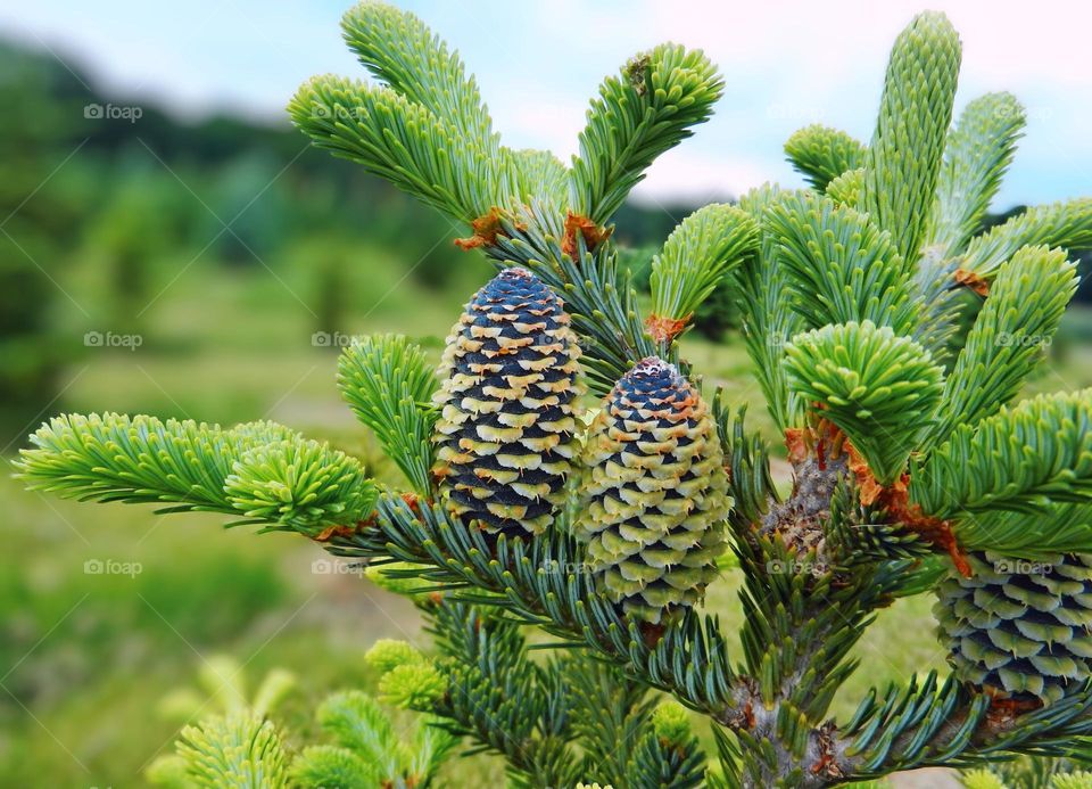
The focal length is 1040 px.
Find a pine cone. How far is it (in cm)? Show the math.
Location: (509, 407)
Endpoints: (499, 529), (518, 268)
Apparent size = √((518 - 499)² + (529 - 268)²) = 262 px
True size ≈ 6.0 cm
Depth = focal length · true size / apparent size = 1040 · 6.0 / 262 = 23.8 cm
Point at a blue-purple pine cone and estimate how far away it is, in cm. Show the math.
Location: (654, 493)
Endpoints: (654, 356), (654, 621)
Apparent size = 621 - 356 = 265 px
True size ≈ 5.8 cm
Depth = focal length · true size / apparent size = 1040 · 5.8 / 265 = 22.8 cm
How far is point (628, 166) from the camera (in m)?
0.253
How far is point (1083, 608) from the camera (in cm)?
22.3
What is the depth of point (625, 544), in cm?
22.9
